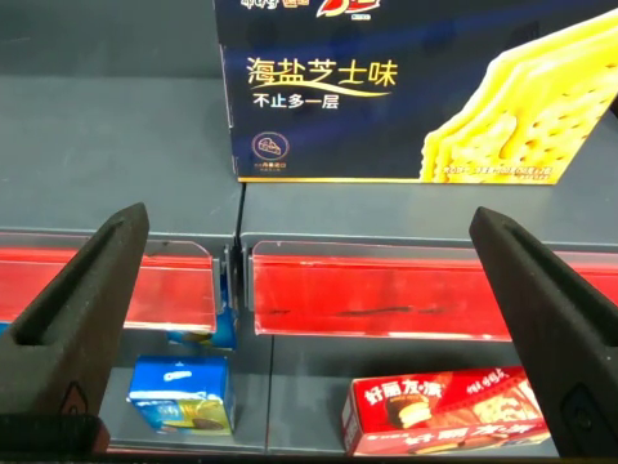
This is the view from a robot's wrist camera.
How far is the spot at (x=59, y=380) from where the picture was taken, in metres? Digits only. 0.070
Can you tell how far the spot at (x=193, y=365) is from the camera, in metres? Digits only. 0.446
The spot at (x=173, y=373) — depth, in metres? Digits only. 0.439
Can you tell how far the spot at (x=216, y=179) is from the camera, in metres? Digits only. 0.219
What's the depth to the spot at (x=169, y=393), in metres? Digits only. 0.428
